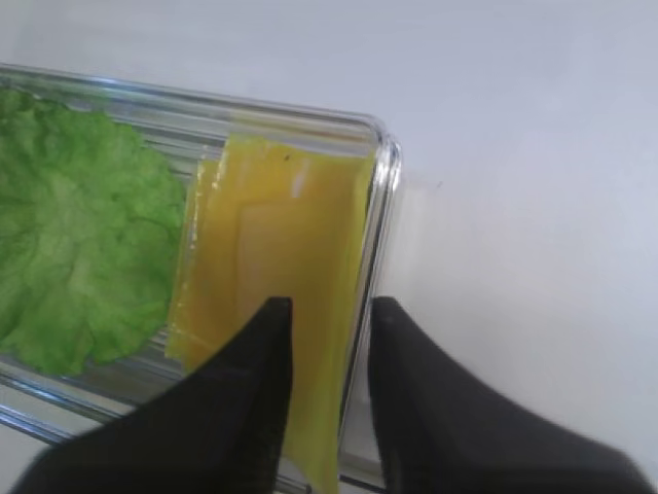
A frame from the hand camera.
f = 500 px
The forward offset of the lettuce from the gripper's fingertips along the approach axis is 11.2 centimetres.
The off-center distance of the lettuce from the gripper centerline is 10.6 centimetres to the left.
